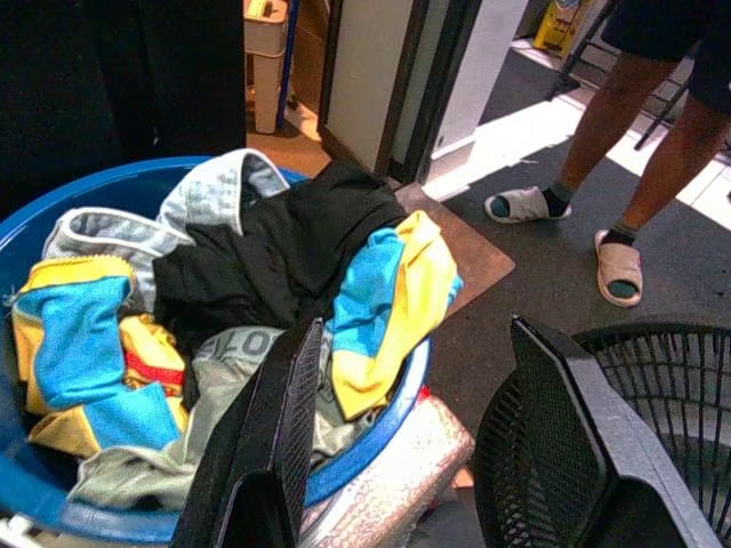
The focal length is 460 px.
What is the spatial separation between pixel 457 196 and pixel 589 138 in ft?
1.186

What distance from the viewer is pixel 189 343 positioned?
1.193 ft

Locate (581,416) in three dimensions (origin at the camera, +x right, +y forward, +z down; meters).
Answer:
(0.036, 0.076, 0.024)

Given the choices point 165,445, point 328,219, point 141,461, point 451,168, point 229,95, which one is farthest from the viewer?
point 451,168

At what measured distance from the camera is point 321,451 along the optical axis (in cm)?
26.6

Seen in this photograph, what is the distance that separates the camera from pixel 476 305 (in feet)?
3.465

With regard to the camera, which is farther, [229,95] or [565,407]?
[229,95]

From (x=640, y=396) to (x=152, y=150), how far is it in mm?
448

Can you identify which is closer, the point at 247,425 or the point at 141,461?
the point at 247,425

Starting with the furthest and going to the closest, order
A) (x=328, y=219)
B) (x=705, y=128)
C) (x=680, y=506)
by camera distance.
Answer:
(x=705, y=128) → (x=328, y=219) → (x=680, y=506)

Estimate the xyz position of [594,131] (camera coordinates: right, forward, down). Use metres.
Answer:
(0.553, 1.097, -0.335)

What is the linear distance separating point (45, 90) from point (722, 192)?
192.1 cm

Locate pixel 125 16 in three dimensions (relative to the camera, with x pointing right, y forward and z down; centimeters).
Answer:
(-17.7, 34.2, -19.0)

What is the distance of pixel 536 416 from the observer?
0.099m

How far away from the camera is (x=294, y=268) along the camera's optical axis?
14.33 inches

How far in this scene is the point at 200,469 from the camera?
0.072m

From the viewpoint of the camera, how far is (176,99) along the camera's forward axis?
41.5cm

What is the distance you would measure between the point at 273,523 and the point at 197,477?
1.5cm

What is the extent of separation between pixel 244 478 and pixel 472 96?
1.282 meters

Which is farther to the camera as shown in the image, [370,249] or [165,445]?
[370,249]

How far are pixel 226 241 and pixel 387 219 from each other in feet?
0.415

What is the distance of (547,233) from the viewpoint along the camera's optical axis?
1.266 metres

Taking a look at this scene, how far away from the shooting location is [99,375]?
1.020 ft
